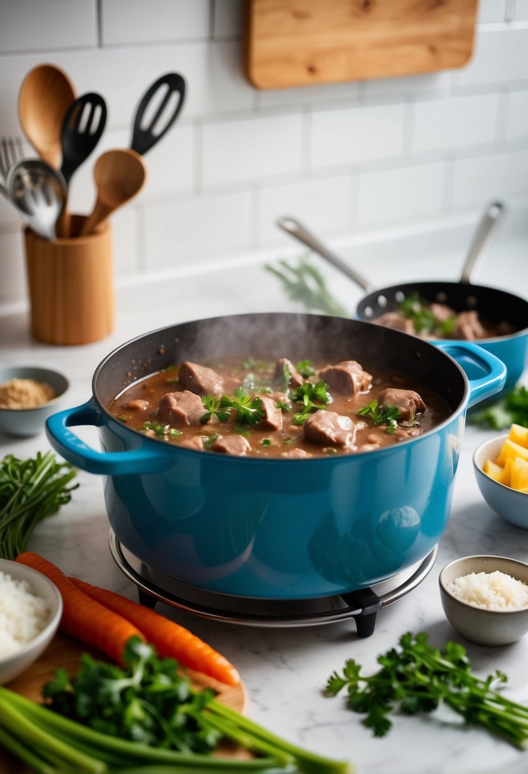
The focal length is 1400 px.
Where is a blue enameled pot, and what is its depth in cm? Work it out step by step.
Location: (272, 493)
Endpoints: (71, 462), (455, 456)
Span in the image = sqrt((455 - 71)^2 + (462 - 456)^2) = 384 px
Real span: about 26.9 cm
Depth = focal length * real span / span in the image = 1400 * 26.9 / 384 = 98.1 cm
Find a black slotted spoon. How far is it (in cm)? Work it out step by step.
Location: (79, 140)
Endpoints: (58, 233), (90, 91)
Span in the image = sqrt((90 - 58)^2 + (233 - 91)^2) = 146 px
Real span: about 14.3 cm
Depth = focal length * real span / span in the image = 1400 * 14.3 / 146 = 137.1 cm
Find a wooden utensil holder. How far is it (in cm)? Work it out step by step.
Location: (71, 286)
Endpoints: (72, 217), (72, 344)
Span in the image = 344 - 217 = 127 px
Real span: about 12.7 cm
Depth = focal length * real span / span in the image = 1400 * 12.7 / 127 = 140.0 cm
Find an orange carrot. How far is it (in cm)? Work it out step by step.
Location: (165, 634)
Endpoints: (71, 577), (238, 681)
Span in the image = sqrt((238 - 71)^2 + (681 - 577)^2) = 197 px
Real span: about 13.8 cm
Depth = focal length * real span / span in the image = 1400 * 13.8 / 197 = 98.1 cm
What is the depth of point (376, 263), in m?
1.754
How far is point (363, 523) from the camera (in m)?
0.968
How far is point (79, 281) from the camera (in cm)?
138.7
